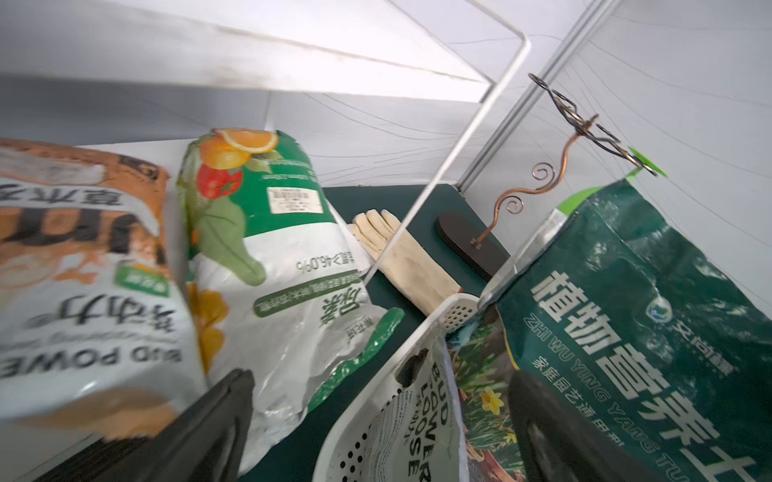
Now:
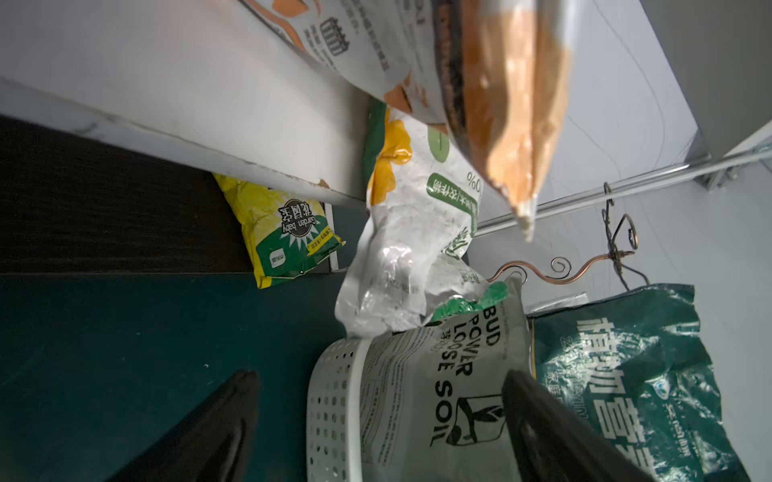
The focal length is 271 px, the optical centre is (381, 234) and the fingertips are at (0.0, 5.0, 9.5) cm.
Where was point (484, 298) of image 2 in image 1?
[368, 344]
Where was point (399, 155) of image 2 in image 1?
[217, 315]
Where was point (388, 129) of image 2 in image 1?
[200, 303]
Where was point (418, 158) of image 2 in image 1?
[236, 302]
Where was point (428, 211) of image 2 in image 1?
[265, 331]
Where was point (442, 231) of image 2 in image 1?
[284, 338]
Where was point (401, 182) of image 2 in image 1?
[230, 330]
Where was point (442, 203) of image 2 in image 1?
[277, 314]
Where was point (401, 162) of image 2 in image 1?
[222, 317]
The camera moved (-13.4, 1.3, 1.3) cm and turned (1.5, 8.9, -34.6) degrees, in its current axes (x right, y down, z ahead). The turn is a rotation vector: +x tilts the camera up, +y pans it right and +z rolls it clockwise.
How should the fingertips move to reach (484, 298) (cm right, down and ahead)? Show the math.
Match in image 1: (368, 344)
Lens distortion: small
Without the rotation = (368, 344) rotated by (-1.5, -8.9, 34.6) degrees = (261, 315)
Parallax in x = 261 − 484 = -223 px
Pixels from centre = 261 − 381 = -120 px
Depth = (focal length × move right − pixels from centre × move ahead) / parallax = (271 × (-13.4) − (-120) × 1.3) / (-223) = (-3631.4 − (-156)) / (-223) = -3475.4 / (-223) = 15.6 cm
Right of the camera ≈ 5.9 cm
Down from the camera ≈ 3.5 cm
Offset = (right, down, depth) − fingertips = (5.9, 3.5, 15.6) − (0.0, 5.0, 9.5) = (5.9, -1.5, 6.1) cm
Would the fingertips close on that exact spot? no
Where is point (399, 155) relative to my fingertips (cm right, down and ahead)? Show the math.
Match in image 1: (217, 315)
Lens distortion: small
Without the rotation = (217, 315) rotated by (-1.5, -8.9, 34.6) degrees = (132, 198)
Parallax in x = 132 − 399 = -267 px
Pixels from centre = 132 − 381 = -249 px
Depth = (focal length × move right − pixels from centre × move ahead) / parallax = (271 × (-13.4) − (-249) × 1.3) / (-267) = (-3631.4 − (-323.7)) / (-267) = -3307.7 / (-267) = 12.4 cm
Right of the camera ≈ 0.8 cm
Down from the camera ≈ -3.4 cm
Offset = (right, down, depth) − fingertips = (0.8, -3.4, 12.4) − (0.0, 5.0, 9.5) = (0.8, -8.4, 2.9) cm
Would the fingertips close on that exact spot? no
